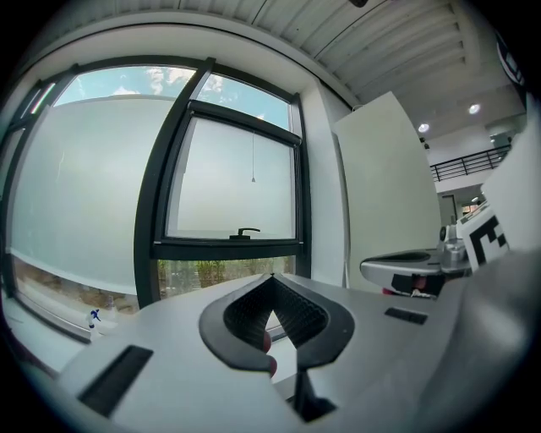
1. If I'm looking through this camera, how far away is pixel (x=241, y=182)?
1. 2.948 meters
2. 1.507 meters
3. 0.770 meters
3. 0.770 meters
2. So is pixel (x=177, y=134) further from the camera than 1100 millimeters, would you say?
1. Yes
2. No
2. No
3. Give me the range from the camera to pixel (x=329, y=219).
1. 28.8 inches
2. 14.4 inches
1. 28.8 inches
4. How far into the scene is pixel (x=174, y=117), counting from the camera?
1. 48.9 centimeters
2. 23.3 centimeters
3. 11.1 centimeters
1. 48.9 centimeters
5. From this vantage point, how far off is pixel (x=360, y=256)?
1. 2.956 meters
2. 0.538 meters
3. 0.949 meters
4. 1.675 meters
2. 0.538 meters
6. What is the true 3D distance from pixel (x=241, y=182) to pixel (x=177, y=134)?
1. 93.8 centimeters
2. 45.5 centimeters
2. 45.5 centimeters
